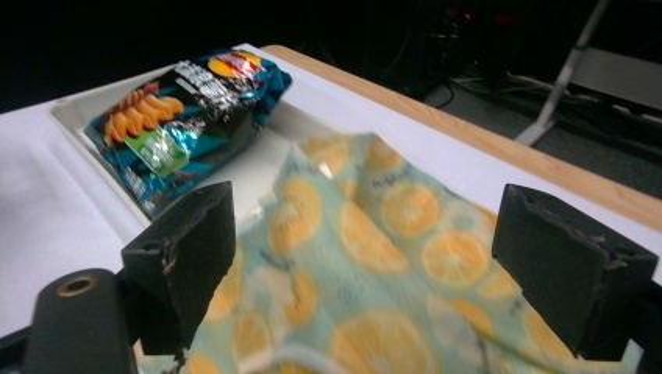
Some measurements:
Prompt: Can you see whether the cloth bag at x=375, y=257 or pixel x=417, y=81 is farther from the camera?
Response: pixel x=417, y=81

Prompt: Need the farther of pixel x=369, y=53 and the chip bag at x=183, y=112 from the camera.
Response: pixel x=369, y=53

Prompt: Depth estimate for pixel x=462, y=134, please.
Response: 18.4 in

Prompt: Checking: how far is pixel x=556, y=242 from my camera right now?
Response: 2.9 in

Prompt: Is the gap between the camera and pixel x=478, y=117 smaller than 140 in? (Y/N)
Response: Y

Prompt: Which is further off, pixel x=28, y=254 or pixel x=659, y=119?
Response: pixel x=659, y=119

